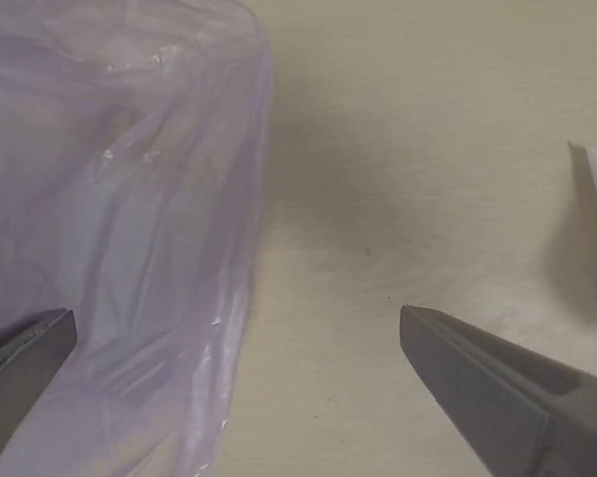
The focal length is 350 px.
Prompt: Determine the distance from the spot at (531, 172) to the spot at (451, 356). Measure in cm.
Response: 21 cm

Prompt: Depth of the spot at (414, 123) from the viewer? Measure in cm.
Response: 25 cm

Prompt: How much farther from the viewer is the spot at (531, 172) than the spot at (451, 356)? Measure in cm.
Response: 15 cm

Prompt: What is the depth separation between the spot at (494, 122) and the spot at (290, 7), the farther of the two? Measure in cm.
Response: 4 cm

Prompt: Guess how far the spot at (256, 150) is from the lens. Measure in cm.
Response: 28 cm

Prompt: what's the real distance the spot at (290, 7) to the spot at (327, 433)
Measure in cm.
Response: 35 cm

